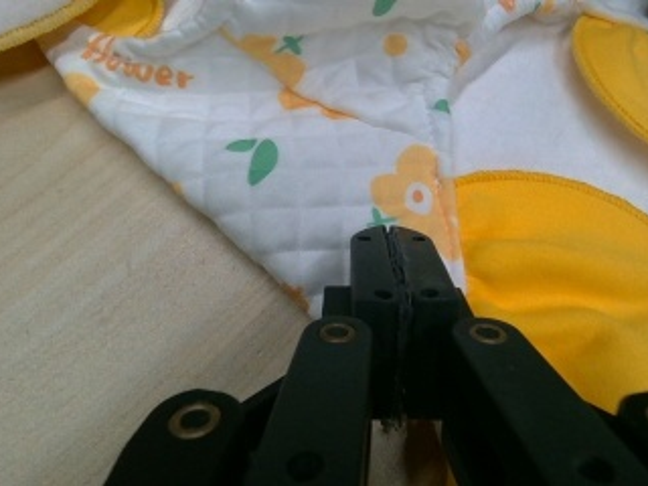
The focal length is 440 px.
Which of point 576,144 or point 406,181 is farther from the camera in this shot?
point 576,144

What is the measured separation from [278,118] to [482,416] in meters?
0.085

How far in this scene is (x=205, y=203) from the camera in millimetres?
107

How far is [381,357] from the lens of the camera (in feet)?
0.252

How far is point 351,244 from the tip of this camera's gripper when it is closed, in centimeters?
2.4

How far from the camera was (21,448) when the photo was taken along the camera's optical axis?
9.7 cm

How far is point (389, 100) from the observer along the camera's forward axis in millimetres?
118

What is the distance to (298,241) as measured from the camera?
3.85 inches

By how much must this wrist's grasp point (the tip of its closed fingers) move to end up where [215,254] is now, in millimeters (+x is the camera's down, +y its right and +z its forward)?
(-5, -45, 4)

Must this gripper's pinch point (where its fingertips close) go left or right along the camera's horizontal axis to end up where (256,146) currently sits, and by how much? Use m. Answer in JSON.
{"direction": "left", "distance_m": 0.033}

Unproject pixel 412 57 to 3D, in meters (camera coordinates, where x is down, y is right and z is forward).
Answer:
(-0.053, 0.025, 0.123)

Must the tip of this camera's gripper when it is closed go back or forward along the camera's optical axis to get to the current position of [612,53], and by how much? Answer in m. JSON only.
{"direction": "forward", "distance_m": 0.032}

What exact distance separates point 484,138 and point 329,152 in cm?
4.9

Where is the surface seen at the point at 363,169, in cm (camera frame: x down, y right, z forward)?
(-1.8, 1.0, 10.5)

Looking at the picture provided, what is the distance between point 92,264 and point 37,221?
1.9cm

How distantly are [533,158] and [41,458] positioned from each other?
0.466 ft

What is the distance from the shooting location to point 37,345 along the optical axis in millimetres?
105

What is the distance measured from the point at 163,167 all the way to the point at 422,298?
0.265 feet

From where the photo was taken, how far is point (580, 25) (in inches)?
5.77

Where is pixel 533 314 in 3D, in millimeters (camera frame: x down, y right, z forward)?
(16, 46, 94)

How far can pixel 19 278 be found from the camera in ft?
0.364

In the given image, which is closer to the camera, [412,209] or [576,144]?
[412,209]

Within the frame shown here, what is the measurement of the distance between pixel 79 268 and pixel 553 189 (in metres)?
0.125

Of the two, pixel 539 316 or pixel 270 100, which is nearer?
pixel 539 316

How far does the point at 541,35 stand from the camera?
14.7cm
